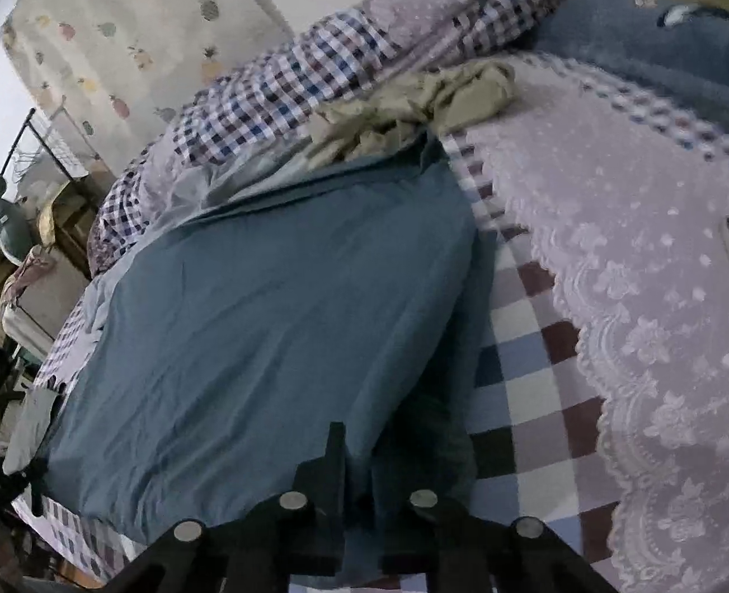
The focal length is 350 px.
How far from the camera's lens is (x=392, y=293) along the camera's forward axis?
22.7 cm

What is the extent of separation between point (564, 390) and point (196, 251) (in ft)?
1.360

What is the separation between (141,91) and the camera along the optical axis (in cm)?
106.3

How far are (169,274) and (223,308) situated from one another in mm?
168

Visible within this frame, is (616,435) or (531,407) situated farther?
(531,407)

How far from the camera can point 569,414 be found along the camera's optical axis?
0.412ft

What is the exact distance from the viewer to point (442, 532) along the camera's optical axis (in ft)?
0.198

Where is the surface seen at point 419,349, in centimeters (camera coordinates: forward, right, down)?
(15.6, 2.6, 2.4)

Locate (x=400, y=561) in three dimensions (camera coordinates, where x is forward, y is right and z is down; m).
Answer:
(0.058, 0.008, 0.057)

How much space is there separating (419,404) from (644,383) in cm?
11.1

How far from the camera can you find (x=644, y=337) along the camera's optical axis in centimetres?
12.7

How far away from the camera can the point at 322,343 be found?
21.7 centimetres

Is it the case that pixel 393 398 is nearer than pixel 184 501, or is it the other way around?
pixel 393 398

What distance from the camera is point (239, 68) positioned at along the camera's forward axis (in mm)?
910

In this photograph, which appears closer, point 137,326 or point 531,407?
point 531,407

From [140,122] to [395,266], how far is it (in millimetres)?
1582

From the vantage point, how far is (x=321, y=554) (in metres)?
0.058

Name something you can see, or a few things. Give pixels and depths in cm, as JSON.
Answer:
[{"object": "blue cloth", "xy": [273, 319], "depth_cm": 25.3}]
